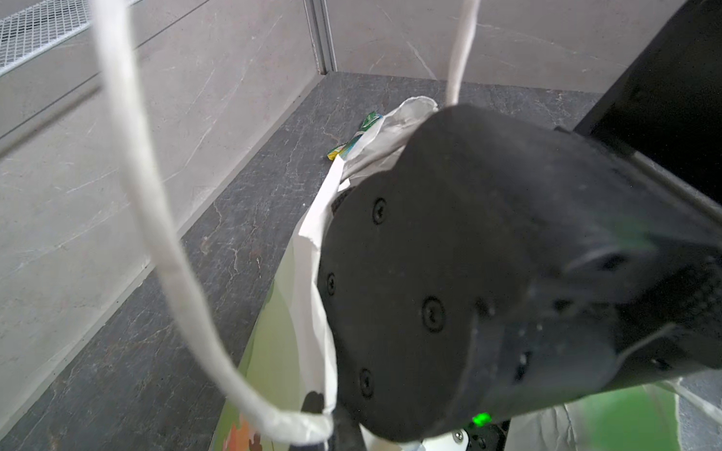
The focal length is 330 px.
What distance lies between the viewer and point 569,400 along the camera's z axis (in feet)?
0.263

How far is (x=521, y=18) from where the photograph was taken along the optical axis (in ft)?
1.987

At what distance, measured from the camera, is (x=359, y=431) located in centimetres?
7.9

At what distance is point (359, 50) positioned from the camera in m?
0.760

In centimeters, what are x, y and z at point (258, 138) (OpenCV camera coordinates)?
(-20.9, -16.5, 64.2)

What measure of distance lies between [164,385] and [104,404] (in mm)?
72

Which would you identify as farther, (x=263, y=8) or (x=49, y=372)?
(x=263, y=8)

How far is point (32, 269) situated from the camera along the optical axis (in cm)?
35.3

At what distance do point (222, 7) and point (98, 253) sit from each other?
0.405 metres

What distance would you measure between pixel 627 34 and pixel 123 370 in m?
0.867

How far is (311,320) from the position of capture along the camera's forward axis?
9.2cm

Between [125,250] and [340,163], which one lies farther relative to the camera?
[125,250]

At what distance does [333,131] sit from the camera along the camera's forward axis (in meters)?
0.615

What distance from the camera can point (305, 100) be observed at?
0.696 meters

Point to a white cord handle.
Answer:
(145,154)

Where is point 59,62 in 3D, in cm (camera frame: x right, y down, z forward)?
(-34.2, -17.3, 33.5)

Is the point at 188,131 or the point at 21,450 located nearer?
the point at 21,450

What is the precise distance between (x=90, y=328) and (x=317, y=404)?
19.70 inches
